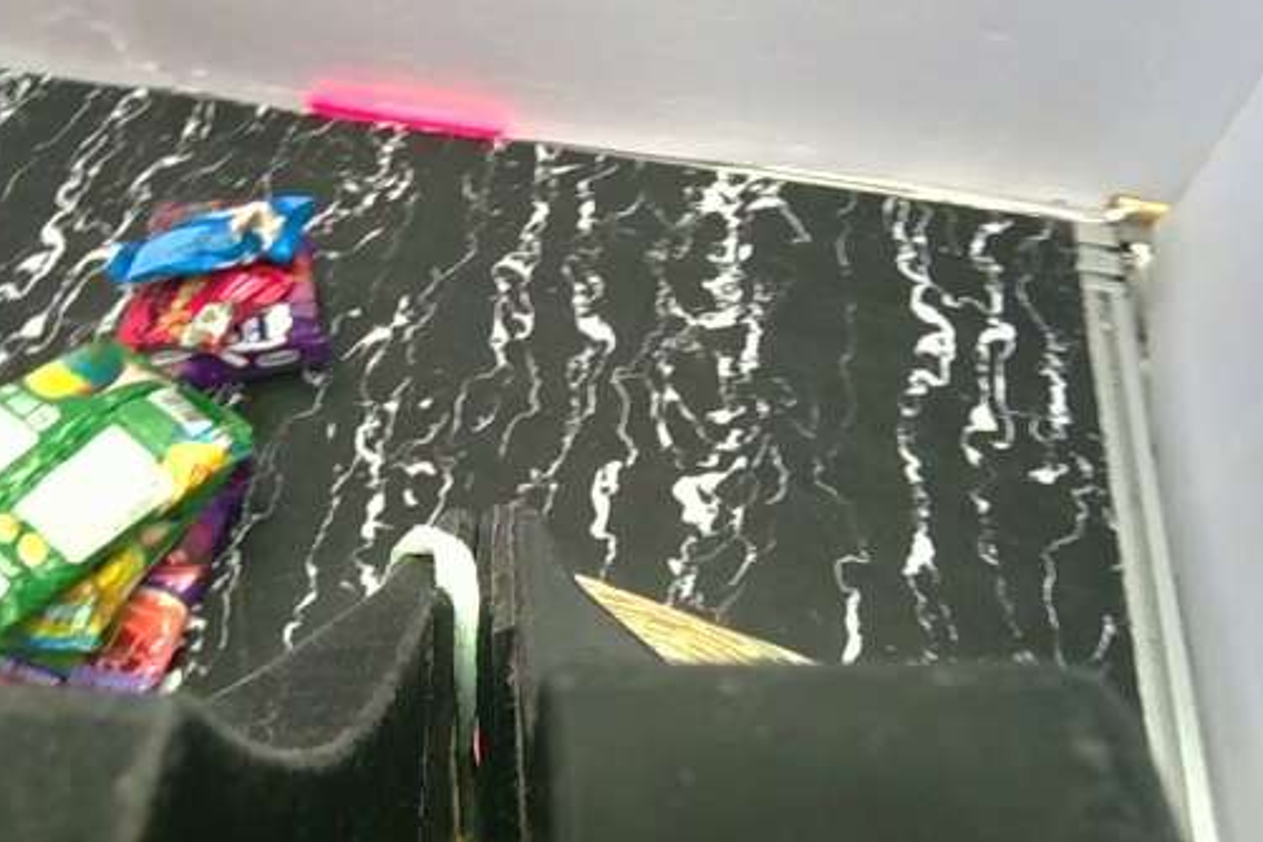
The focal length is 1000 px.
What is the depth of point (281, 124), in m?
0.768
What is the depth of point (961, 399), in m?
0.607
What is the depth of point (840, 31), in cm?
66.5
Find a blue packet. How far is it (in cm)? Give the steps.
Position in the image: (250, 233)
Endpoints: (119, 251), (304, 227)
Apparent size = √((304 - 119)² + (251 - 227)²) = 187 px
True size ≈ 11.3 cm
Depth = focal length · true size / apparent size = 1000 · 11.3 / 187 = 60.4 cm
